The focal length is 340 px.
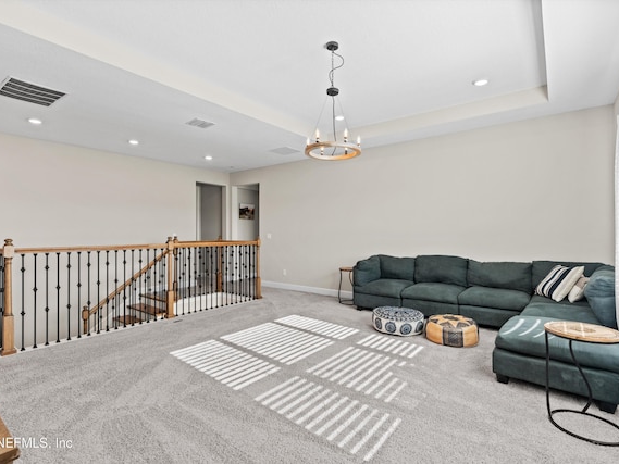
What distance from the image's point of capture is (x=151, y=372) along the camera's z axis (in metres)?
3.03

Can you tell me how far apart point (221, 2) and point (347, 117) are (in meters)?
2.94

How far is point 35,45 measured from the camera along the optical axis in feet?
9.10

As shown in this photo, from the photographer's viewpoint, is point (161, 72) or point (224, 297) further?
point (224, 297)

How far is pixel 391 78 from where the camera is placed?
13.0 feet

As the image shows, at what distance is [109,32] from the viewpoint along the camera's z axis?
9.75 feet

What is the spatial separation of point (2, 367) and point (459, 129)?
20.6 ft

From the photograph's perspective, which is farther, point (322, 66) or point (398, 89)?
point (398, 89)

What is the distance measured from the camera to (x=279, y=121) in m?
5.09

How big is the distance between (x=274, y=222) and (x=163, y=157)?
2.74 metres

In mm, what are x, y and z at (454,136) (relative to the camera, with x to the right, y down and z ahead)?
(2307, -1529, 5458)

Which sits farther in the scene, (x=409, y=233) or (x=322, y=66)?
(x=409, y=233)

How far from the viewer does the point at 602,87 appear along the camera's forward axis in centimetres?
387

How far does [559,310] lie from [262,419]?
126 inches

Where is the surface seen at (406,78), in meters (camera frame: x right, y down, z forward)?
(1.13, -1.79, 3.97)

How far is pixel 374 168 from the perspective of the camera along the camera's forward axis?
6.29 m

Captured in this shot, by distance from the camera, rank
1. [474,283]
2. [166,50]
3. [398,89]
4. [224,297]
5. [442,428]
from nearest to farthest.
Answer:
[442,428]
[166,50]
[398,89]
[474,283]
[224,297]

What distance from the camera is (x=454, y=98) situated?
181 inches

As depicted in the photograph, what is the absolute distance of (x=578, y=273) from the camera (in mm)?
4087

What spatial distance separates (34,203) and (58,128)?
1438 mm

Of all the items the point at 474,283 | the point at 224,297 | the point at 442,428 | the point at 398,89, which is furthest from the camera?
the point at 224,297

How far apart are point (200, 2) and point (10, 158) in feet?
15.6

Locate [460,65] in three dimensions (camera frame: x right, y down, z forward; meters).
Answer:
(1.63, -1.80, 3.70)
